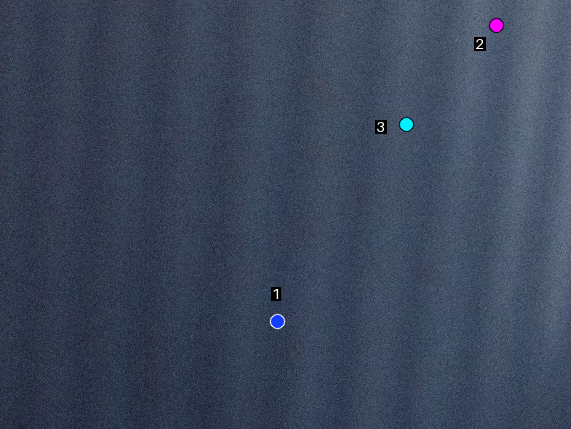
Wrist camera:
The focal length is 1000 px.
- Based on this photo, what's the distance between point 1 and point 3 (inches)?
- 0.5 inches.
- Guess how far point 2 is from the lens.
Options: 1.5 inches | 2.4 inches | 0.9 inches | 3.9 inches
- 2.4 inches
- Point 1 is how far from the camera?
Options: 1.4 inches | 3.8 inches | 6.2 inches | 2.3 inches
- 2.3 inches
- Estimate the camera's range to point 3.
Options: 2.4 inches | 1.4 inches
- 2.4 inches
